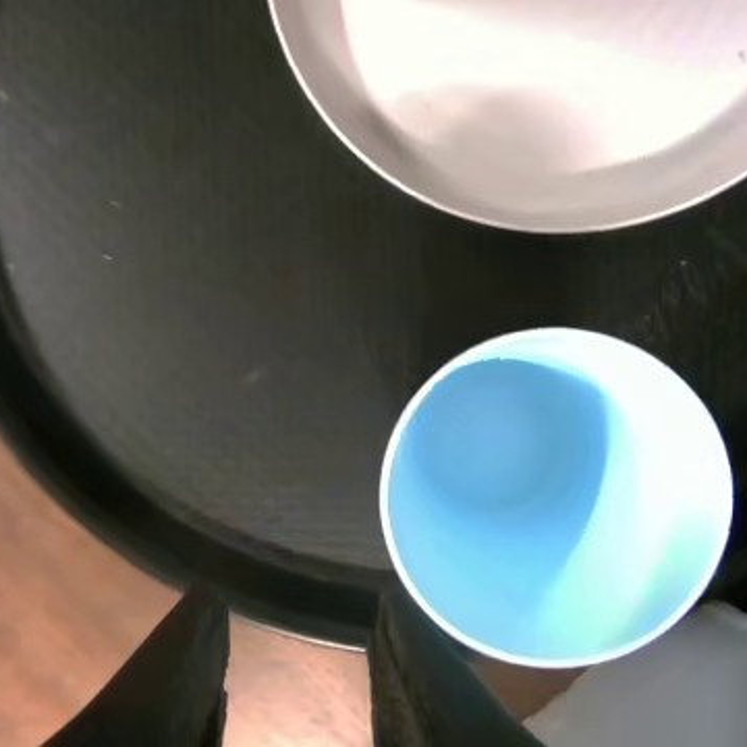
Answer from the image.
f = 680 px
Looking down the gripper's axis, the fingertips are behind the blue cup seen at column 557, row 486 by 11.6 centimetres.
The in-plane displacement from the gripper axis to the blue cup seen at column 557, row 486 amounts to 8.6 centimetres right and 5.6 centimetres down.
